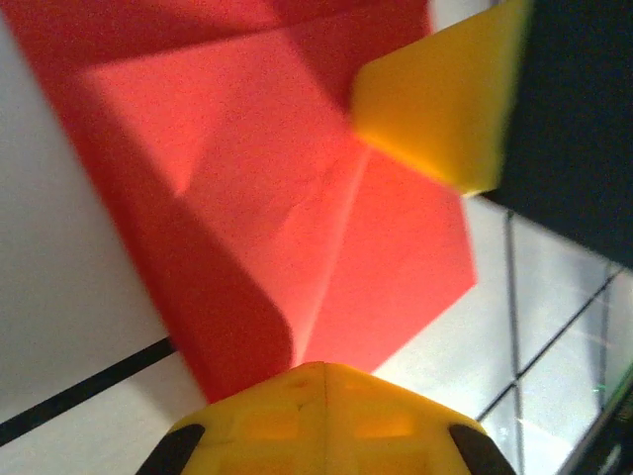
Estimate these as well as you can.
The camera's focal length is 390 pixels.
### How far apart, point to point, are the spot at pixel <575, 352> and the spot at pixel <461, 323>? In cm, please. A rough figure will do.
12cm

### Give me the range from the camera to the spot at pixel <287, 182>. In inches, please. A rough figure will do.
4in

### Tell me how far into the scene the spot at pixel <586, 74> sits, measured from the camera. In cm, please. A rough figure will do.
6cm

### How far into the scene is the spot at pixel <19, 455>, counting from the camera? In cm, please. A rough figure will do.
7cm

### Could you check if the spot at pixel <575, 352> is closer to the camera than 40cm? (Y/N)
Y

